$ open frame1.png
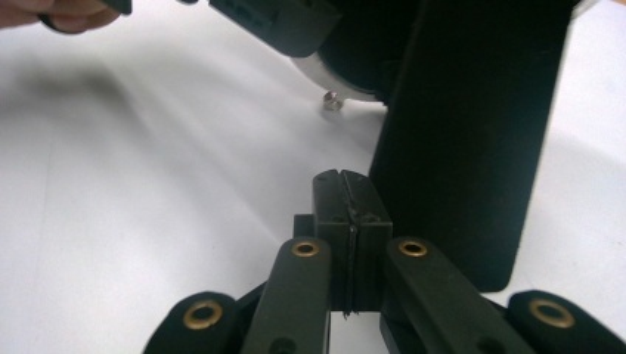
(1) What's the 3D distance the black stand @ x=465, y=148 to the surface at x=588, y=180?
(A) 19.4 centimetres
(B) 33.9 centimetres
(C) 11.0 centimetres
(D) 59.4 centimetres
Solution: C
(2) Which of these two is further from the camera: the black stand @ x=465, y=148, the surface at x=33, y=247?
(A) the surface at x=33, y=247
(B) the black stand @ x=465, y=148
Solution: A
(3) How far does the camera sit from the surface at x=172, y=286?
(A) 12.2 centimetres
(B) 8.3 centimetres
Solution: A
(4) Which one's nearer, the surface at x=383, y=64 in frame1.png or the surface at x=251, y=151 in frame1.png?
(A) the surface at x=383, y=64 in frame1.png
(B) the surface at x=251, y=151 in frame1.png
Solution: A
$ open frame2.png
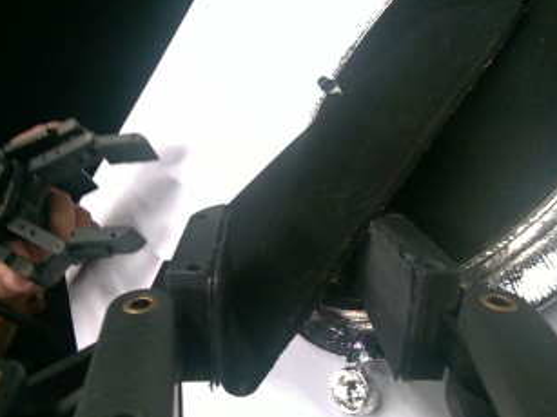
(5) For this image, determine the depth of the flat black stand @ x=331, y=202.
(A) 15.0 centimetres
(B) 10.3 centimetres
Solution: B
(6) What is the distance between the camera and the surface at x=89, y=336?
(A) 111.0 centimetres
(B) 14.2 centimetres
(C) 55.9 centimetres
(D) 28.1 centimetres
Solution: D
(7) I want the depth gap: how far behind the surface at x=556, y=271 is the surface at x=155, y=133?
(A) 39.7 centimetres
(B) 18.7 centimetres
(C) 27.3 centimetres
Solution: C
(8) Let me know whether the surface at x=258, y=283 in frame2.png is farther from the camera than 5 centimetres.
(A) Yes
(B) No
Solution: A
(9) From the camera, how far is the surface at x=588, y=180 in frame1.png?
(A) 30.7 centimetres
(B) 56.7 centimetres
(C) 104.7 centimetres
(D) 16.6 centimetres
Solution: D
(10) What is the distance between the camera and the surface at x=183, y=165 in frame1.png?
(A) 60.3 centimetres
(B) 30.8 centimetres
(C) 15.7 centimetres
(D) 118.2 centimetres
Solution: C
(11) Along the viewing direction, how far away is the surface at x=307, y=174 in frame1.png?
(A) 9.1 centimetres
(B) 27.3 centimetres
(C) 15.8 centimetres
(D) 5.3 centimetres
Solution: C
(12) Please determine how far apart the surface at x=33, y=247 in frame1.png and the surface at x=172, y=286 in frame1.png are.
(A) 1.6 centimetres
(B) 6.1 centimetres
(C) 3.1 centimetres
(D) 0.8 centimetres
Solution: B
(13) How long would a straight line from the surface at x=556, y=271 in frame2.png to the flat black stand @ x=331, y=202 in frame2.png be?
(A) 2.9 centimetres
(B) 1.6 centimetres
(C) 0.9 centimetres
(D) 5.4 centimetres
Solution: D
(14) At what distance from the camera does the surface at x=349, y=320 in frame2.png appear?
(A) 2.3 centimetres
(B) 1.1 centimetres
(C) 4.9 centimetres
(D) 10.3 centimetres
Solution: D
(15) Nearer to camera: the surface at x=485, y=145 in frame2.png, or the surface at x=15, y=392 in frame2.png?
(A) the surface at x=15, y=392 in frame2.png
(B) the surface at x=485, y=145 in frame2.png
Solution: A
